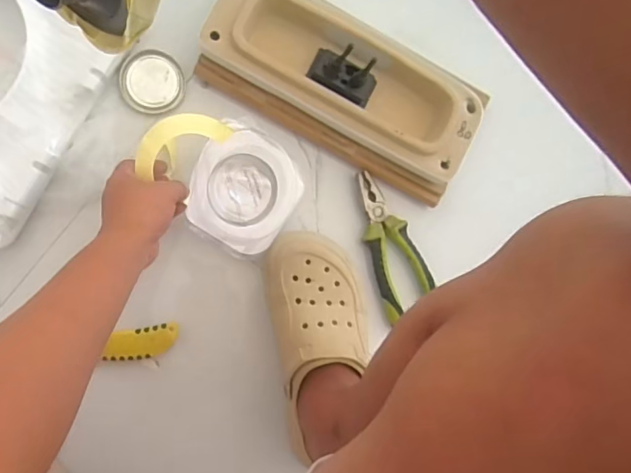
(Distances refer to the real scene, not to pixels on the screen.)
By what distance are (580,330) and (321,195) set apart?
0.47 metres

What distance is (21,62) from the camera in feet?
1.77

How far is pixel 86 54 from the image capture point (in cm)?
55.5

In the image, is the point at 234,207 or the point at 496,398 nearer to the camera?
the point at 496,398

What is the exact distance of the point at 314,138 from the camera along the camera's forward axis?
2.112 feet

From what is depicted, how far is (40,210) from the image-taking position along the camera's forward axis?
1.836 feet

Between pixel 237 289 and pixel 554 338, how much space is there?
1.00 meters

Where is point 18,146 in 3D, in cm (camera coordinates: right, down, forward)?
(-32.7, -10.0, 52.9)

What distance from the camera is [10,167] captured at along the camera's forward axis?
527mm

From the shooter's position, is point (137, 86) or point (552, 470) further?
point (137, 86)

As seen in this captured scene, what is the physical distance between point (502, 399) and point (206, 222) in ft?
1.40

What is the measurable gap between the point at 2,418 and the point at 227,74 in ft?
1.52

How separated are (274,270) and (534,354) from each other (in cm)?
39.9

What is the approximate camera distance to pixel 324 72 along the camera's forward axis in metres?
0.62

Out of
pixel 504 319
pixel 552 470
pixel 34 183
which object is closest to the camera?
pixel 552 470

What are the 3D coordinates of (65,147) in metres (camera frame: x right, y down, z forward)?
(-0.287, -0.102, 0.559)

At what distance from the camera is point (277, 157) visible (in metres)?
0.60

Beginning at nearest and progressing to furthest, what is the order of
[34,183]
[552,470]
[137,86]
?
[552,470] < [34,183] < [137,86]

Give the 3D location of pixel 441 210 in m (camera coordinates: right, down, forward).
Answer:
(0.155, -0.032, 0.674)

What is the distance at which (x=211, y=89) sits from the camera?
0.62m

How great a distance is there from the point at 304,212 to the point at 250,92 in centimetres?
16.1

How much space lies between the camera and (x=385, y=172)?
662 millimetres
